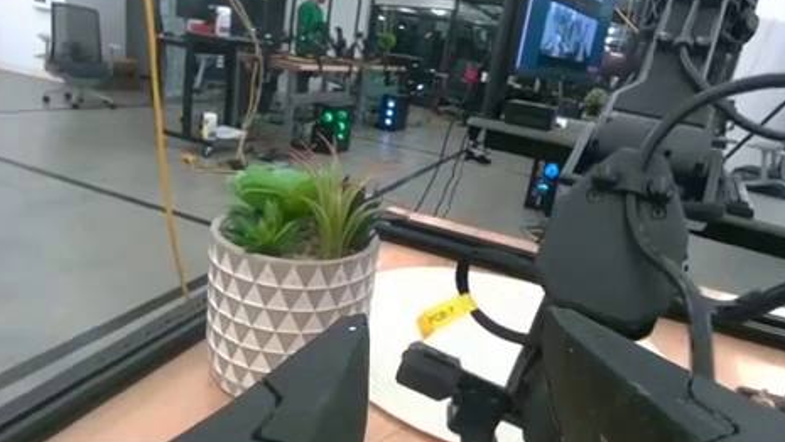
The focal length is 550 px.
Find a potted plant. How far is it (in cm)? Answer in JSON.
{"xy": [292, 252], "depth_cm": 40.8}
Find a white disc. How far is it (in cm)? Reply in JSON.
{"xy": [409, 289], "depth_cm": 66.3}
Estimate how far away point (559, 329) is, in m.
0.096
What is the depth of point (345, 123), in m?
4.909
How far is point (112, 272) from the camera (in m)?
2.373
